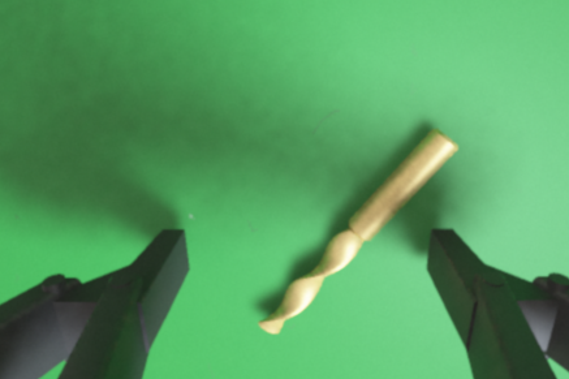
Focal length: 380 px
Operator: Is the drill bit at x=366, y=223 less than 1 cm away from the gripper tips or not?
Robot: No.
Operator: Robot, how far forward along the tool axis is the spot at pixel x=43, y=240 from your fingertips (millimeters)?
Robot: Looks like 7 mm.
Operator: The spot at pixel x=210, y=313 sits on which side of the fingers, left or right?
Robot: Pretty sure it's left.
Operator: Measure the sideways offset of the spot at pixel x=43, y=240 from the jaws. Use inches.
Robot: Should be 3 in to the left.
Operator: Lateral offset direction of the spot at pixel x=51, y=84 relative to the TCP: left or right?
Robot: Confirmed: left.
